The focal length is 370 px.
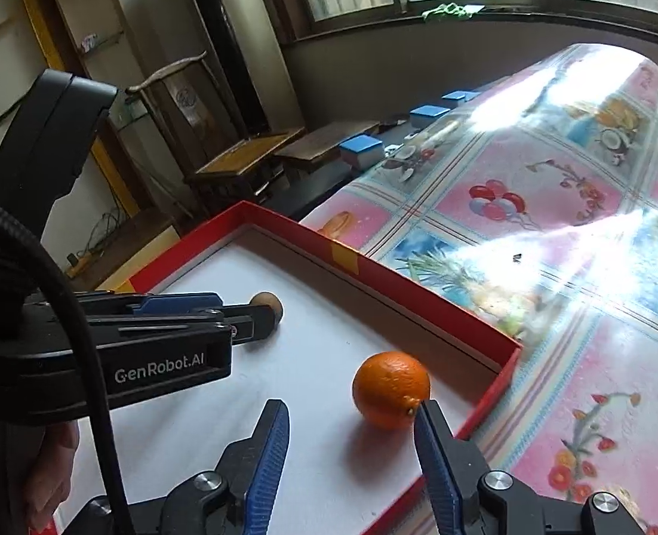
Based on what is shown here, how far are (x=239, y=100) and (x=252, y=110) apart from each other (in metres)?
0.09

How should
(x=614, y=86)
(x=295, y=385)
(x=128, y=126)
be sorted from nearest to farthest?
(x=295, y=385) < (x=614, y=86) < (x=128, y=126)

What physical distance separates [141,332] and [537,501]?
116 millimetres

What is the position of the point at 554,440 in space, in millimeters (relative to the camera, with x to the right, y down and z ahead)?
(104, 76, 132)

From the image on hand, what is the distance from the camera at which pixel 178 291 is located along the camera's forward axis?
28.7 cm

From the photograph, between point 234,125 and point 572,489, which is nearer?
point 572,489

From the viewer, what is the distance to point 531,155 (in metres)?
0.28

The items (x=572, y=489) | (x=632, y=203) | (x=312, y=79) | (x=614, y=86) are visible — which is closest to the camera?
(x=572, y=489)

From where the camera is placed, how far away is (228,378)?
0.663ft

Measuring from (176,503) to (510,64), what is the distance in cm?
142.6

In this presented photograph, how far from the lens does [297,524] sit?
5.15 inches

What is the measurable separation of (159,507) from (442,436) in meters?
0.08

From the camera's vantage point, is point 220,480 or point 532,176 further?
point 532,176

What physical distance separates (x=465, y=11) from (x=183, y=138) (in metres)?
1.27

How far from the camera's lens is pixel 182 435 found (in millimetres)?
178

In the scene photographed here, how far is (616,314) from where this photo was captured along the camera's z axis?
16.8 cm

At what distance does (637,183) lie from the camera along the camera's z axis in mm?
241

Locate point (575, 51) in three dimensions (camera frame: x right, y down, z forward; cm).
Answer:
(33.1, -31.9, 36.1)

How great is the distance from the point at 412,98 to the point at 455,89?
0.725 feet

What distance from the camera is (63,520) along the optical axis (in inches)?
5.68

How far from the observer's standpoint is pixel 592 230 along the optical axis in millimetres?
226

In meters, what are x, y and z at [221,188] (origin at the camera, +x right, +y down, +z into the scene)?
(-0.445, -0.336, 1.464)

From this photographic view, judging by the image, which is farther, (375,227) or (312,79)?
(312,79)
